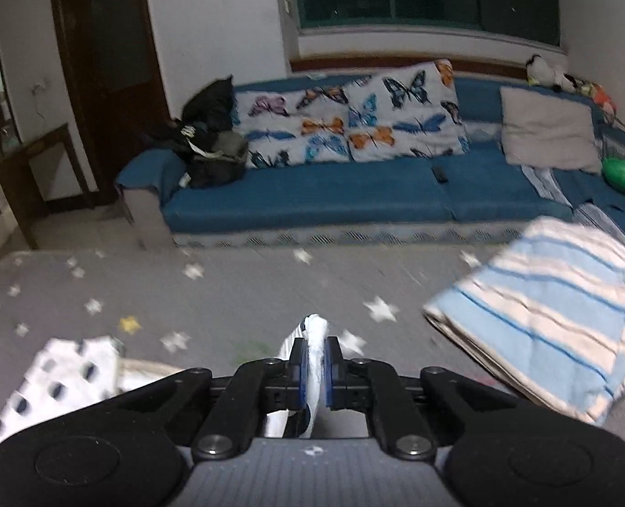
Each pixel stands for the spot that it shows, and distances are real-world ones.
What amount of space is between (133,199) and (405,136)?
4.040 ft

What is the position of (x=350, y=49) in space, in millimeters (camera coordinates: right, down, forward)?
(244, -1342, 1917)

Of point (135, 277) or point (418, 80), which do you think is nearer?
point (135, 277)

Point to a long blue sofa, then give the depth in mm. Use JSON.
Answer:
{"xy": [360, 195], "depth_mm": 1207}

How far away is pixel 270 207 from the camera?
1205mm

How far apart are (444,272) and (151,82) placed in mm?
2209

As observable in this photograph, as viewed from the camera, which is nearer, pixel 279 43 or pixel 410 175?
pixel 410 175

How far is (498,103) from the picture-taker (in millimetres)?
1420

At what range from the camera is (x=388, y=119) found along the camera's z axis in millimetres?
1489

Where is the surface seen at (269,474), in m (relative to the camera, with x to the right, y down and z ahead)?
(-0.007, 0.037, 0.047)

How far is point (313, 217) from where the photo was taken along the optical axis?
1.176 metres

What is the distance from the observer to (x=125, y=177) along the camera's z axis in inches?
47.61

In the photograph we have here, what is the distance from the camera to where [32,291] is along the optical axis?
1.310 ft

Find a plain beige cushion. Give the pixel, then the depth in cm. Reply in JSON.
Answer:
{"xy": [546, 129], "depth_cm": 132.5}

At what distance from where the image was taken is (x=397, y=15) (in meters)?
1.898

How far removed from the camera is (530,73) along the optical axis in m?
1.429

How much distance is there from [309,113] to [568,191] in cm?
124.3

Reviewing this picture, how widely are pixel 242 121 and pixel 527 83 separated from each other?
1.581m

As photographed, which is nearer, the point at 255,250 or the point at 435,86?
the point at 255,250
